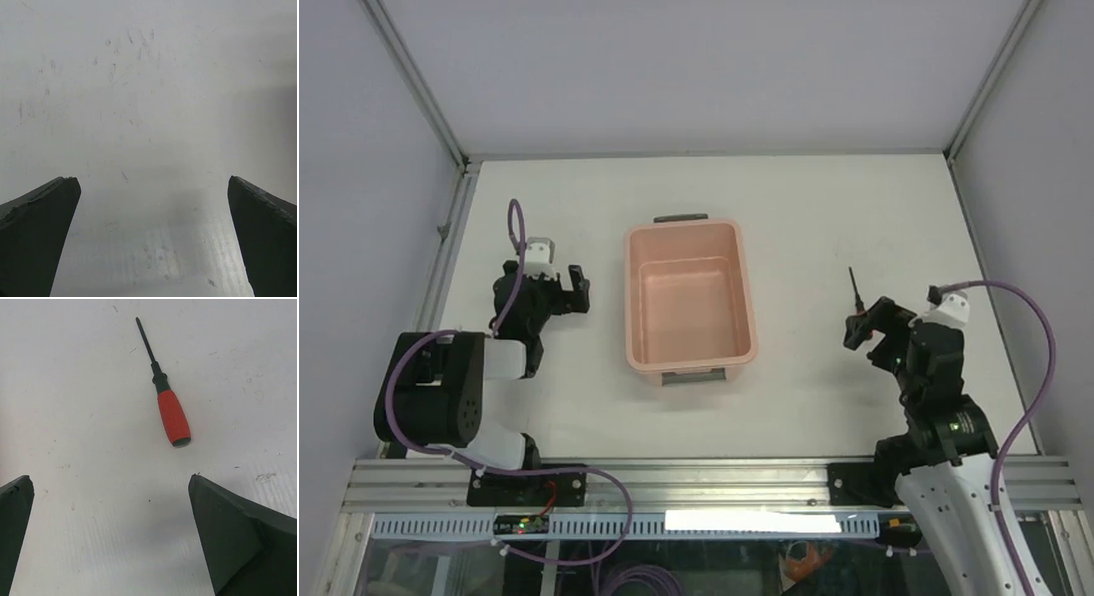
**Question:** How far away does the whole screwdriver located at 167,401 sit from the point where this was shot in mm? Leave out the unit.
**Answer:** 268

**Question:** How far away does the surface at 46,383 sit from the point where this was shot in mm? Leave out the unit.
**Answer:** 340

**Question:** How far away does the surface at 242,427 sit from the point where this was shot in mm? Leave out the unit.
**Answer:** 260

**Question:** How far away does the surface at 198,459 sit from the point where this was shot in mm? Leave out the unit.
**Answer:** 265

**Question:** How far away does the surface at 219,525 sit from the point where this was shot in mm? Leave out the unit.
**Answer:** 112

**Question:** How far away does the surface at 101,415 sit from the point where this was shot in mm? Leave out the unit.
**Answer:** 305

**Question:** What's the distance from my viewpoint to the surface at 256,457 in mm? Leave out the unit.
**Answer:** 251

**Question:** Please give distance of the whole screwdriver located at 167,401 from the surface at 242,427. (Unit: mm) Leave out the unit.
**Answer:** 73

